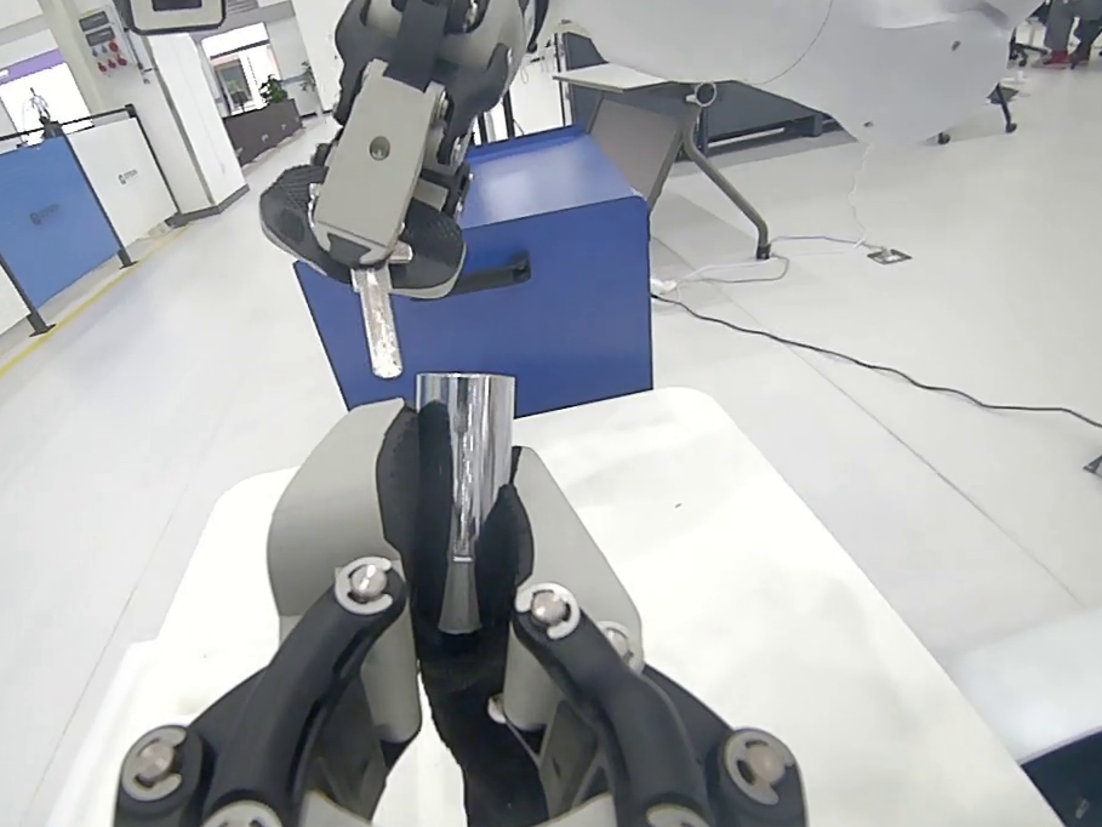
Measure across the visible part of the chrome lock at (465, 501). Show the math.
Physical size ≈ 5.0 cm
Opposite edges: (465, 374), (465, 633)
Apparent size = 633 − 374 = 259 px
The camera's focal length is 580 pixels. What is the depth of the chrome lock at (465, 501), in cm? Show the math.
Depth = focal length × physical size ÷ apparent size = 580 × 5.0 ÷ 259 = 11.2 cm
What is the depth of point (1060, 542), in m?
1.078
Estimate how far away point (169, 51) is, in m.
5.077
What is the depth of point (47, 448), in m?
2.330
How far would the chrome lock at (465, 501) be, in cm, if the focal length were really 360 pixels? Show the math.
Depth = focal length × physical size ÷ apparent size = 360 × 5.0 ÷ 259 = 6.9 cm
